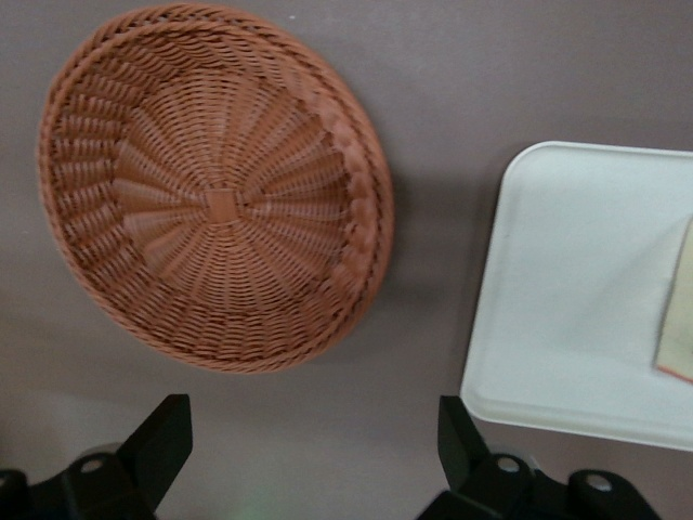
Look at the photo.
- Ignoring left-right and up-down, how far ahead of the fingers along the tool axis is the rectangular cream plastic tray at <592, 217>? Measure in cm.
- approx. 18 cm
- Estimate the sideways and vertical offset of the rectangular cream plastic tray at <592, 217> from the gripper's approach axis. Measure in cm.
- 21 cm to the right, 6 cm up
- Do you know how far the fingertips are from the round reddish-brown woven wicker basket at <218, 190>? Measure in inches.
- approx. 10 in
